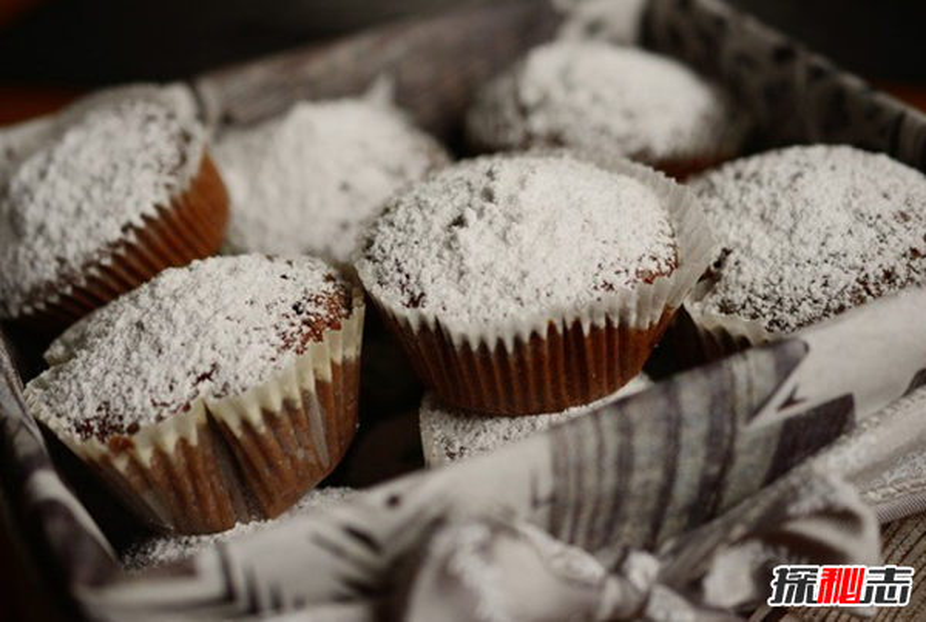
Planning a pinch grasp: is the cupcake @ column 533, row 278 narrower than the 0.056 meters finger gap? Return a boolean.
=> False
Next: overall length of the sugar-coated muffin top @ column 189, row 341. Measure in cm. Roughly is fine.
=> close to 7 centimeters
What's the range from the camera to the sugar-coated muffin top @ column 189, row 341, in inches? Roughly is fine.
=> That's 11 inches.
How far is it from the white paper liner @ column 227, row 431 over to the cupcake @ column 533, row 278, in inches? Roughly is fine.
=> I get 3 inches.
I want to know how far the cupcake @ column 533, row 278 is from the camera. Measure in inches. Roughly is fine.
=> Looks like 11 inches.
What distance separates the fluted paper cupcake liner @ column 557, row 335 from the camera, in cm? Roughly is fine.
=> Close to 28 centimeters.
